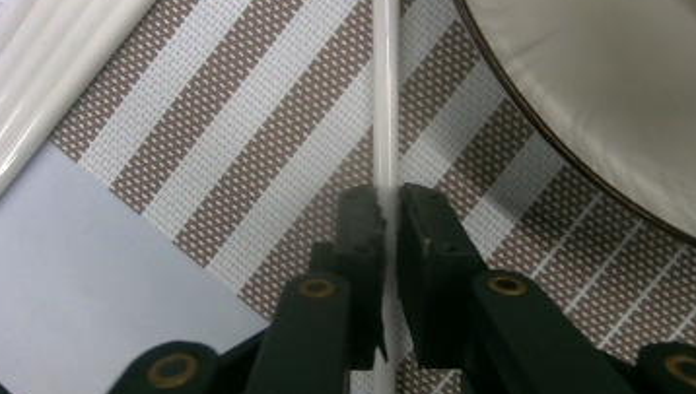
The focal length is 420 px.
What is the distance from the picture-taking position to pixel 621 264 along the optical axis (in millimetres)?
109

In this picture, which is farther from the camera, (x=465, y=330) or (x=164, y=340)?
(x=164, y=340)

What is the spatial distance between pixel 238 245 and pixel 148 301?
0.03m

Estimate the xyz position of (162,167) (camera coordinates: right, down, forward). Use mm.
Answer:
(-50, -8, 113)

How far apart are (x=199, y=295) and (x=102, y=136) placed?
0.166ft

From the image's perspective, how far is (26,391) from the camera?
0.12m

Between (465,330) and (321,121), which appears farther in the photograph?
(321,121)

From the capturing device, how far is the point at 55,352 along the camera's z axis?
118 millimetres

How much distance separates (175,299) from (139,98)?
0.06 m

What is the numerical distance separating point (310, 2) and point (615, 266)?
0.10 m

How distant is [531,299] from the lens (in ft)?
0.21

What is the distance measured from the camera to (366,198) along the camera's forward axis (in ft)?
0.29

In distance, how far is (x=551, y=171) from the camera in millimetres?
109

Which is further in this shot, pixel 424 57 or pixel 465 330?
pixel 424 57

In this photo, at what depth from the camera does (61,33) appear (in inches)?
4.33

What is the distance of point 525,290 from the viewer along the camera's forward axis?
66 millimetres

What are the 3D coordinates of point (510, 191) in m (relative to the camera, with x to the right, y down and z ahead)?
(0.042, -0.002, 0.109)
